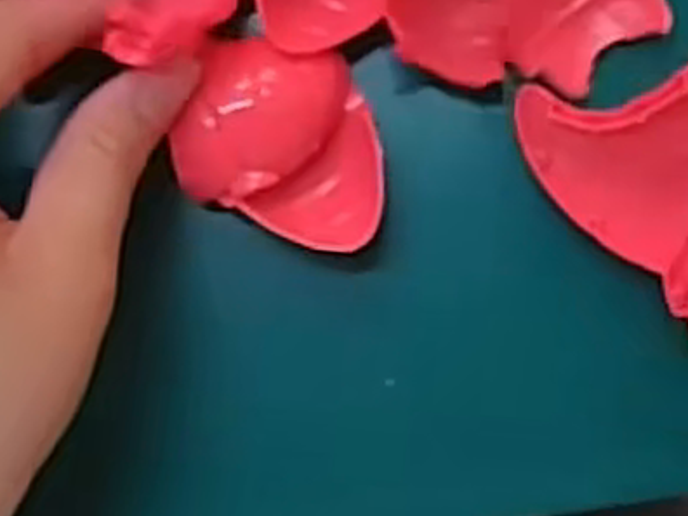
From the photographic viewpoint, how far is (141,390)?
1.072 ft

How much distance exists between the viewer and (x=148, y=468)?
32.4 centimetres

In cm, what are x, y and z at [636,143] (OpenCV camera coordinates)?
(6.8, -2.6, 30.9)

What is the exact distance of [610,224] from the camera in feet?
1.003

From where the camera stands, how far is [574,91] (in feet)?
1.022

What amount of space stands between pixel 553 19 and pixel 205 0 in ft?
0.261

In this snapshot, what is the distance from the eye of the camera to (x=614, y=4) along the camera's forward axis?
30.9cm

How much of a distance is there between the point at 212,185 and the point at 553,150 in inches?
3.06

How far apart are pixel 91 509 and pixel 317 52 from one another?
11.7 centimetres

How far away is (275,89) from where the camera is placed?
0.309 meters

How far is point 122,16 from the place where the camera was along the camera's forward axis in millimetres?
288

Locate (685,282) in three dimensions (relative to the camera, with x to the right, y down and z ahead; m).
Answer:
(0.077, 0.006, 0.303)

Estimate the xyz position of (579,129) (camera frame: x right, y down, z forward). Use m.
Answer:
(0.053, -0.029, 0.303)

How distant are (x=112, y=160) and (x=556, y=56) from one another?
104 millimetres

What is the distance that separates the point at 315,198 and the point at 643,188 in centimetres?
7.5

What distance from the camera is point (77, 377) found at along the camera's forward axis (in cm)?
27.4

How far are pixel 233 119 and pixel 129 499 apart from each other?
9.1 cm

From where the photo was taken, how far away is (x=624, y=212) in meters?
0.306
